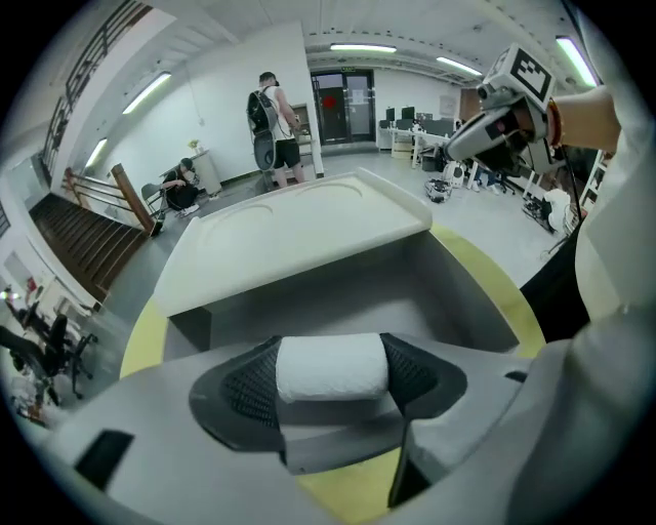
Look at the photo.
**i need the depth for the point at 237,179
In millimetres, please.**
~2530 millimetres

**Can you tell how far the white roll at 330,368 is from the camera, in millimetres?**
~73 millimetres

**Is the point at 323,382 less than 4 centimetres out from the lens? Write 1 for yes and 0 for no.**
0

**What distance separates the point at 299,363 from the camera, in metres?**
~0.075 metres

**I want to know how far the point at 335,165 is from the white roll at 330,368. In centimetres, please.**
~390.0 centimetres

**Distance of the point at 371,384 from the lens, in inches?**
~2.7 inches

